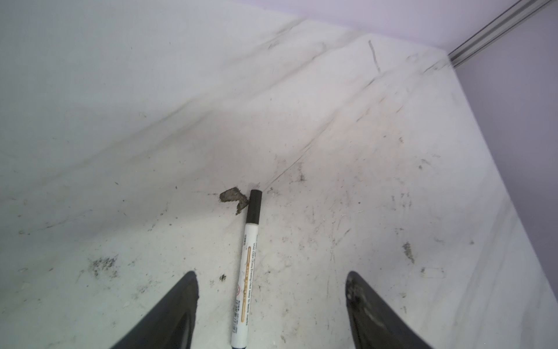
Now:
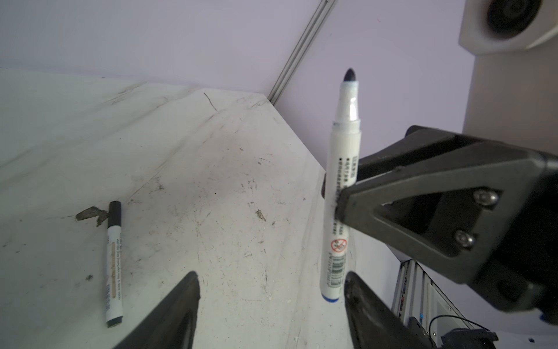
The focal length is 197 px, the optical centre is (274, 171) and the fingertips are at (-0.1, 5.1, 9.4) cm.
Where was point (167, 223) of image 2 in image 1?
[301, 231]
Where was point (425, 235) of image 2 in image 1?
out of view
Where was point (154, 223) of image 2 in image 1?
[289, 227]
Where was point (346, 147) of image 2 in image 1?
out of view
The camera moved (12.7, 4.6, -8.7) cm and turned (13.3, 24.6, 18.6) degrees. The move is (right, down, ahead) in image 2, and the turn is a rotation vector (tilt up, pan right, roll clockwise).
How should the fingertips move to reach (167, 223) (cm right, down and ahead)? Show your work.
Match in image 1: (301, 231)
Lens distortion: small
Corrected for the turn = (301, 231) rotated by (-13.3, -24.6, -18.6) degrees = (243, 288)
Disparity in x = 243 - 167 = 76 px
Pixels from centre = 243 - 274 = -31 px
Depth = (focal length * move right - pixels from centre * move ahead) / disparity = (197 * 12.7 - (-31) * (-8.7)) / 76 = (2501.9 - 269.7) / 76 = 2232.2 / 76 = 29.4 cm
Right of the camera ~ -16.0 cm
Down from the camera ~ 7.3 cm
From the fingertips = (right, down, depth) - fingertips = (-16.0, 7.3, 29.4) - (-0.1, 5.1, 9.4) = (-15.9, 2.2, 20.0) cm
Between the fingers? no
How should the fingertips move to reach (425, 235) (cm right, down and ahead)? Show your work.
Match in image 1: out of view, so can't triangulate
Depth by eye ~ 11.2 cm
Right of the camera ~ 8.6 cm
Down from the camera ~ 3.4 cm
From the fingertips = (right, down, depth) - fingertips = (8.6, 3.4, 11.2) - (-0.1, 5.1, 9.4) = (8.7, -1.7, 1.8) cm
Between the fingers? no
